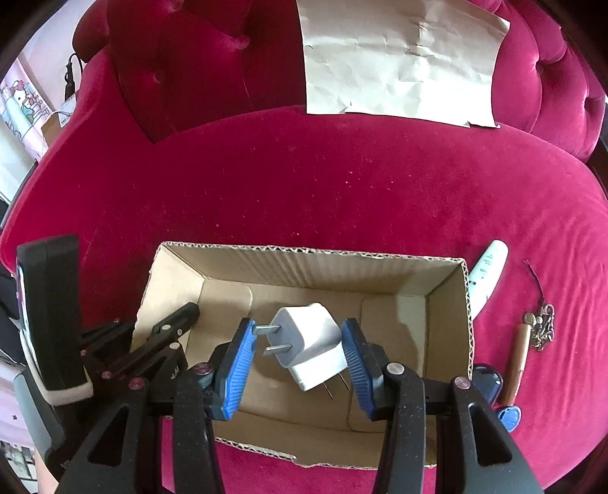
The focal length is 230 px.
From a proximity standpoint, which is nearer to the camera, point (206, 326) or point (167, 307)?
point (167, 307)

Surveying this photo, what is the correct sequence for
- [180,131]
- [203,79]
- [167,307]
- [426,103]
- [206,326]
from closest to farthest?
[167,307] < [206,326] < [426,103] < [203,79] < [180,131]

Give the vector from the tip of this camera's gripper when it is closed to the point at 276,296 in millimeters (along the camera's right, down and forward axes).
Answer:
(-21, -8, 64)

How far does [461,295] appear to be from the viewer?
11.1 cm

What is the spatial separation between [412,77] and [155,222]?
0.419 m

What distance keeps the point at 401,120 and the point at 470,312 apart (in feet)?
0.895

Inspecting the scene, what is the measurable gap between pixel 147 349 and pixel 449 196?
29.3cm

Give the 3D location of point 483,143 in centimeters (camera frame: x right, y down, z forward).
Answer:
(25.2, -16.5, 21.6)

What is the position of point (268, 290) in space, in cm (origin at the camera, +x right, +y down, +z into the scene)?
(-2.8, 2.3, 19.7)

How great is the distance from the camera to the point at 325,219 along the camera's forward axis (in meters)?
0.216

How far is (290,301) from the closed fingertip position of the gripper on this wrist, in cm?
6.1

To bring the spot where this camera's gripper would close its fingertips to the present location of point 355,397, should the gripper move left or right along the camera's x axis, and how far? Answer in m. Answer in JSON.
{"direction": "right", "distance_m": 0.039}

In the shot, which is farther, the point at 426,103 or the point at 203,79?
the point at 203,79

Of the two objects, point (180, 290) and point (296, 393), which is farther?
point (180, 290)

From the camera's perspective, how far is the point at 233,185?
0.848 feet

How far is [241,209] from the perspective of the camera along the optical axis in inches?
9.47

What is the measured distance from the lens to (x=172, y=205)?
270mm

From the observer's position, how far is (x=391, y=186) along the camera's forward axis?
0.217 metres

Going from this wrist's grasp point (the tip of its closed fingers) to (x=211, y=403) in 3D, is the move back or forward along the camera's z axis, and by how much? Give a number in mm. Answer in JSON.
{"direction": "back", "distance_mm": 68}

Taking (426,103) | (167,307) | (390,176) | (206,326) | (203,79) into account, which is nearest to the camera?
(167,307)

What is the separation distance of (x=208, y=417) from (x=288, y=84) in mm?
413

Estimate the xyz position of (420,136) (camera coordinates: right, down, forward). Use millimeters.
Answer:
(152, -160, 237)

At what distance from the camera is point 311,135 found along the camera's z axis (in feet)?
0.882

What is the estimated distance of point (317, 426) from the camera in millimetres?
145

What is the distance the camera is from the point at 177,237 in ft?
0.802

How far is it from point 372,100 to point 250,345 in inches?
13.42

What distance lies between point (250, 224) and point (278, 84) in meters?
0.262
